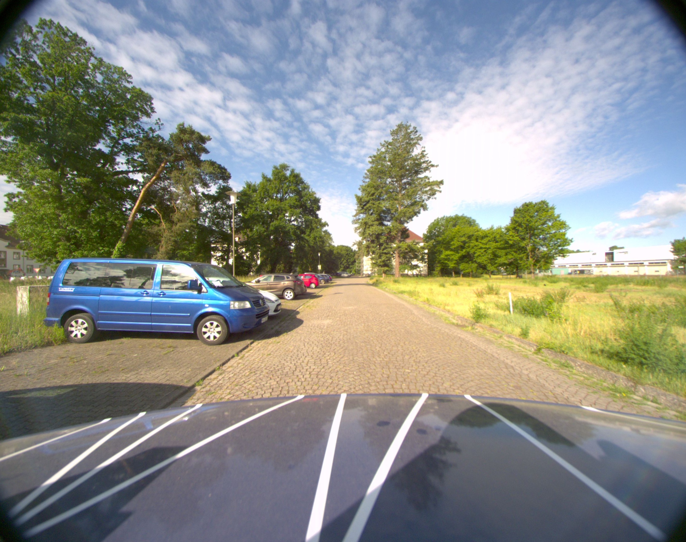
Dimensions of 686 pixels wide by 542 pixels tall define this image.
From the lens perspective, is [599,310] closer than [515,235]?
Yes

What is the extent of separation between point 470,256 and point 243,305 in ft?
177

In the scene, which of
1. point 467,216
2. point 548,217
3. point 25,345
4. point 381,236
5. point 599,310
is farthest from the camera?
point 467,216

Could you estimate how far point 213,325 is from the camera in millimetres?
5351

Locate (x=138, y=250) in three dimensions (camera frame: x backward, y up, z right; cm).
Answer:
(-3003, 293, -2561)

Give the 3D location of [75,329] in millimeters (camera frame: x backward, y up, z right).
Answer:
(-5330, -1234, -5961)

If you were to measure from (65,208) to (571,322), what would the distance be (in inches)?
1580

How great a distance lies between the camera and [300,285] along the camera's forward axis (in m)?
14.5

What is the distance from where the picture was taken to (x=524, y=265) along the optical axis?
1411 inches

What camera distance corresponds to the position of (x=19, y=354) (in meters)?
4.89

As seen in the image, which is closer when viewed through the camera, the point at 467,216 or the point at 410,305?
the point at 410,305

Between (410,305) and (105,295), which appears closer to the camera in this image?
(105,295)

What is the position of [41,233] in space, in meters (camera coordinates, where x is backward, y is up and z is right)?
(-25.12, 4.15, -31.56)

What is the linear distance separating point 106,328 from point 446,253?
51050mm

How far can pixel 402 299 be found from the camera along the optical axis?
48.9 feet

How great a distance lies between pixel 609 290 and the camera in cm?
1837

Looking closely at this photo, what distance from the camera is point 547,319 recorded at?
20.3ft

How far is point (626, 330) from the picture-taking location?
473cm

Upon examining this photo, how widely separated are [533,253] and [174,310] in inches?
1713

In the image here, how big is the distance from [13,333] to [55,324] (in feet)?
3.38

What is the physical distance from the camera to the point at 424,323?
8046 mm

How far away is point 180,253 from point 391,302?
57.2 metres

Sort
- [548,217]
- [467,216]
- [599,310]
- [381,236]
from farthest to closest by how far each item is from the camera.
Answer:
1. [467,216]
2. [381,236]
3. [548,217]
4. [599,310]
